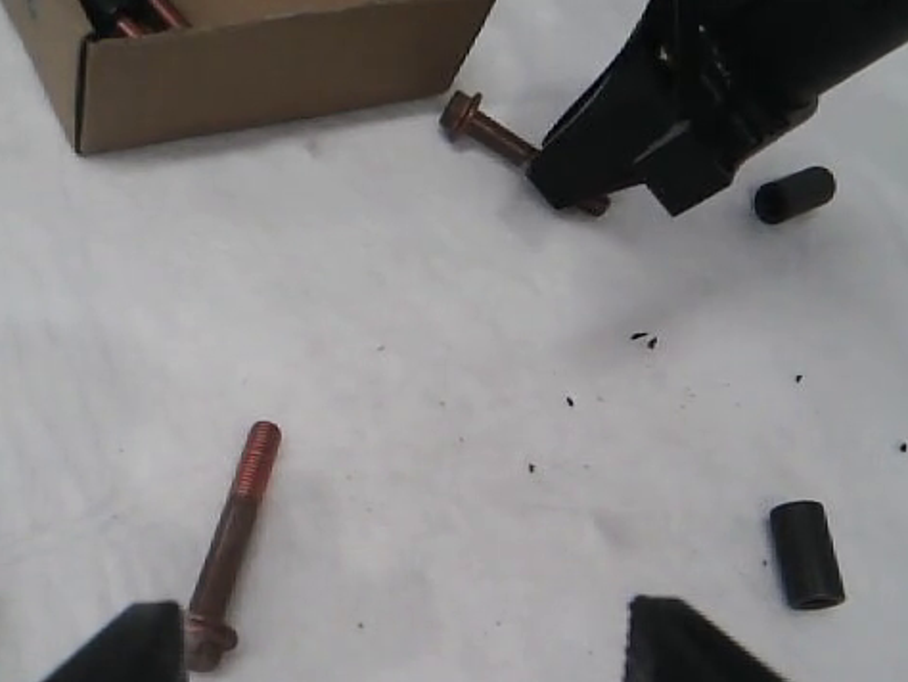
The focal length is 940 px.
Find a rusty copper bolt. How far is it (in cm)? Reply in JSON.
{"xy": [211, 638], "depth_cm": 24.0}
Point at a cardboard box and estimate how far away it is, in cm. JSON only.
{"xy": [263, 58], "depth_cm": 30.5}
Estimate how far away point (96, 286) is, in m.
0.289
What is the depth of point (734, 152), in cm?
29.6
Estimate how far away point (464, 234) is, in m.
0.349
